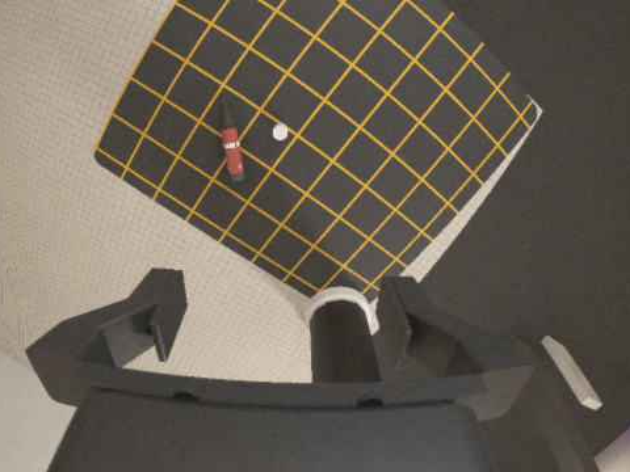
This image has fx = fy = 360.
is the cap at 280,131 further away than 60 centimetres from cam
Write 1 for yes and 0 for no. -> 0
Find the depth of pixel 576,193. Answer in a sentence. -> From where the picture was taken, pixel 576,193 is about 114.7 centimetres away.
How far off is the cap at 280,131 from pixel 555,314? Answer in a sentence. -> The Euclidean distance from pixel 555,314 to the cap at 280,131 measures 167.8 centimetres.
Please report the distance between the lens and the marker at 231,144. Answer in a sentence. -> From the lens, the marker at 231,144 is about 35.9 centimetres away.
